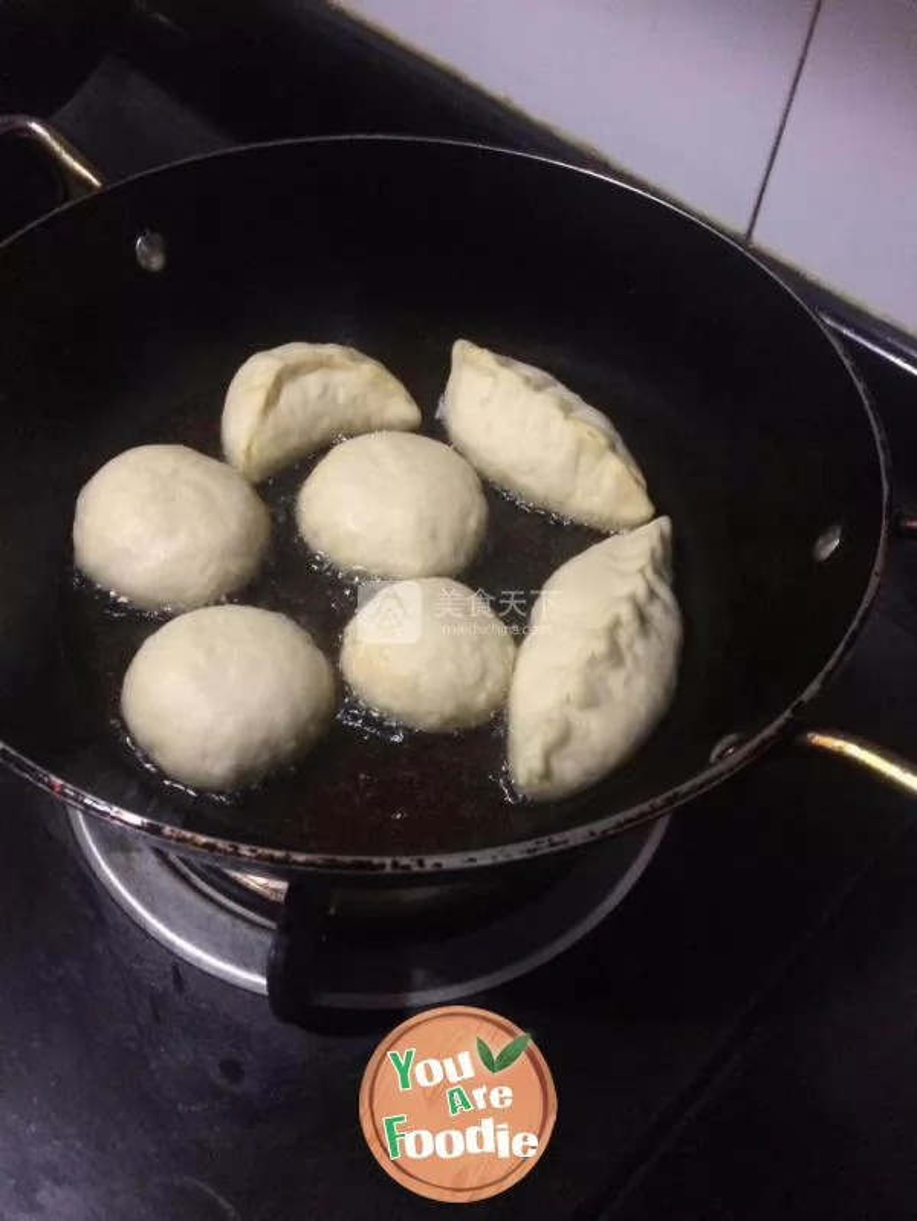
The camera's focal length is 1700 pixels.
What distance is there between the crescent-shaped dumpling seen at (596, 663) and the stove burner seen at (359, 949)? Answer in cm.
about 12.3 centimetres
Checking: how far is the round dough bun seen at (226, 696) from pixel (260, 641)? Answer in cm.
about 2.5 centimetres
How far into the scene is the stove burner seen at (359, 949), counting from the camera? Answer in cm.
about 56.2 centimetres
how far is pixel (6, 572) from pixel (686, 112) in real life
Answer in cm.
about 30.0 centimetres
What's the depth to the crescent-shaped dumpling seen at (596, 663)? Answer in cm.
about 56.2 centimetres
